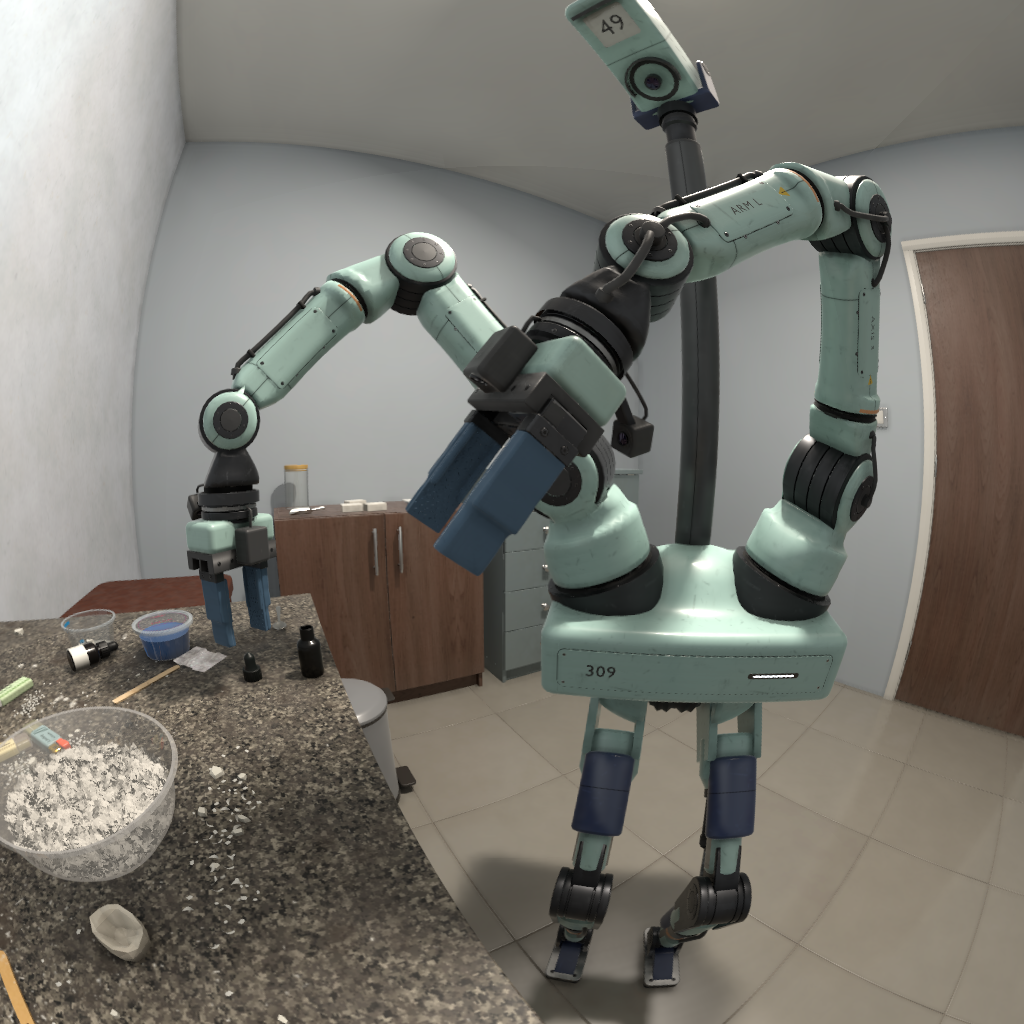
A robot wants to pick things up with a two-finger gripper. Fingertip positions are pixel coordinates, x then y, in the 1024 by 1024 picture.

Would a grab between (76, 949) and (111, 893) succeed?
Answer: No

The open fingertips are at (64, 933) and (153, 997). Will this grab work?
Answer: No

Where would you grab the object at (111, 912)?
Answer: [[97, 959], [153, 914]]

